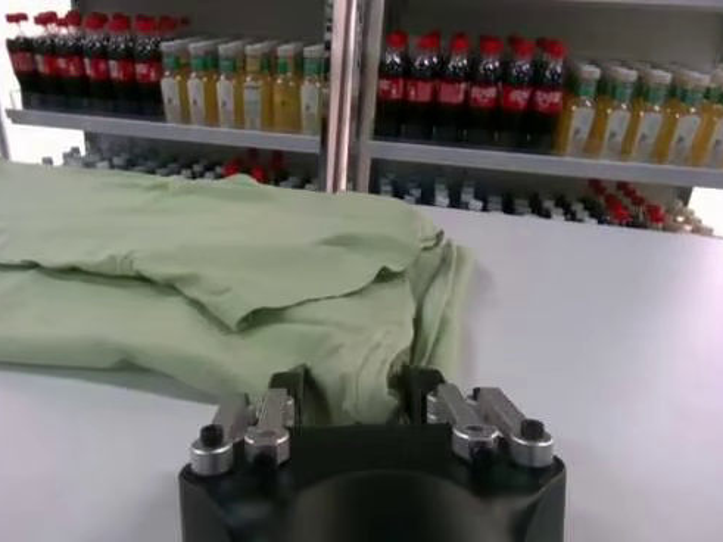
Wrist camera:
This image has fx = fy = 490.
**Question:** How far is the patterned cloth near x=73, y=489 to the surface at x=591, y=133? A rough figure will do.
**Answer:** I can't find the patterned cloth in this picture.

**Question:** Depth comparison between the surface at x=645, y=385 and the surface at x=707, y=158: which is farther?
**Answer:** the surface at x=707, y=158

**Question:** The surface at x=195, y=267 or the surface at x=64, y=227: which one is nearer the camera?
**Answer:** the surface at x=195, y=267

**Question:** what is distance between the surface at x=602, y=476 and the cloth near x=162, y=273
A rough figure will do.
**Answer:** 25 cm

